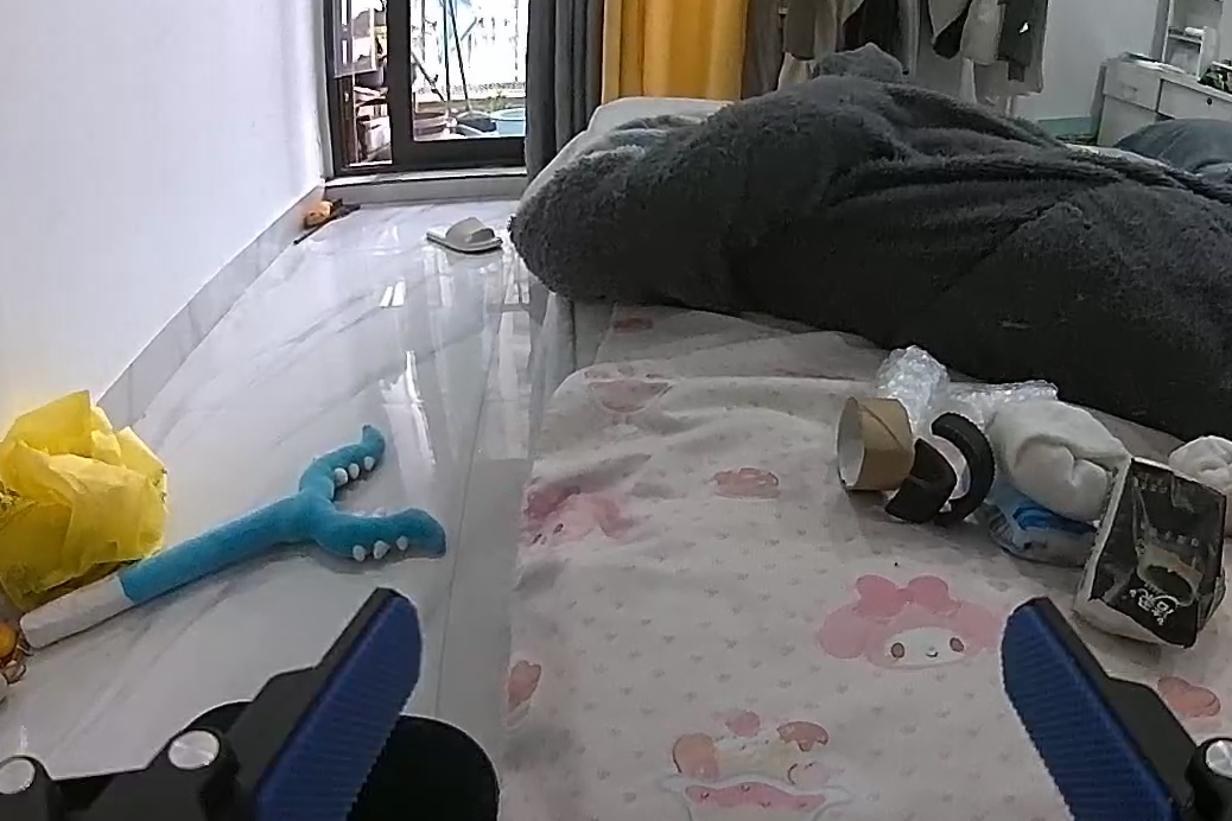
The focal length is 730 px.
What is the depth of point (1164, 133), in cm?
135.6
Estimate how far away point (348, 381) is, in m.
1.206
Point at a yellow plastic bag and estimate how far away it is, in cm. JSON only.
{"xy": [108, 500], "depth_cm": 70.2}
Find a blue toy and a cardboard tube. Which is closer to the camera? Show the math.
Blue toy: pixel (306, 516), depth ≈ 84.3 cm
Cardboard tube: pixel (874, 430), depth ≈ 29.9 cm
Depths: 29.9 < 84.3
Answer: cardboard tube
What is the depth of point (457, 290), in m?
1.563
